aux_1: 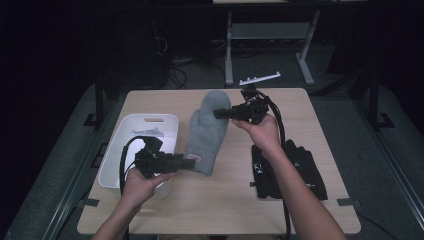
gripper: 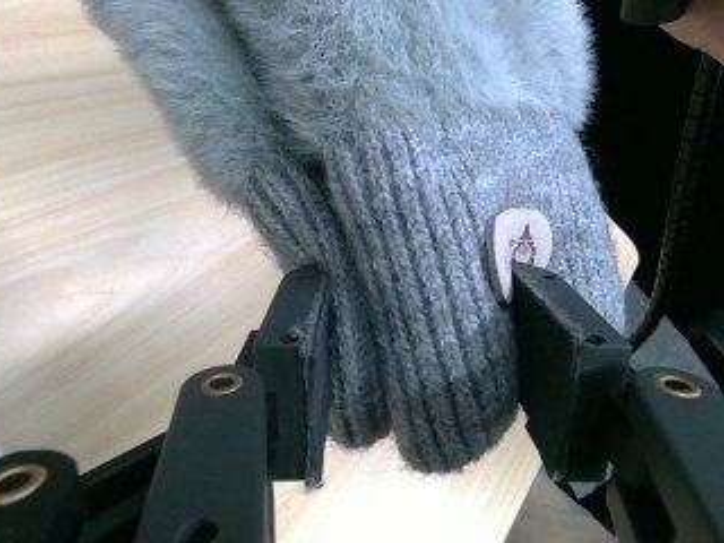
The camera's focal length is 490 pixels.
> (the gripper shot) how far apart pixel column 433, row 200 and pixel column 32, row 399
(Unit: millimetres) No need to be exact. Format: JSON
{"answer_mm": 203}
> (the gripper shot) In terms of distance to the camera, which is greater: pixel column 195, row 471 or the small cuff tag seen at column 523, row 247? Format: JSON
{"answer": "small cuff tag seen at column 523, row 247"}
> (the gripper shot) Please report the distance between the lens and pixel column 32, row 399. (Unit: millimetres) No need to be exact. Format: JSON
{"answer_mm": 207}
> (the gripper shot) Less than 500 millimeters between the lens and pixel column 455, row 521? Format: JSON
{"answer": true}
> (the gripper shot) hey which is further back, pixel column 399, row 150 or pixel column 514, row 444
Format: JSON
{"answer": "pixel column 514, row 444"}
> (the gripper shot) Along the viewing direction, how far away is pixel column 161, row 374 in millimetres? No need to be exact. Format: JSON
{"answer_mm": 235}
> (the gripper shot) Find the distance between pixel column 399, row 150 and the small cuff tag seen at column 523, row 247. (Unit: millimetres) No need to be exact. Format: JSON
{"answer_mm": 30}
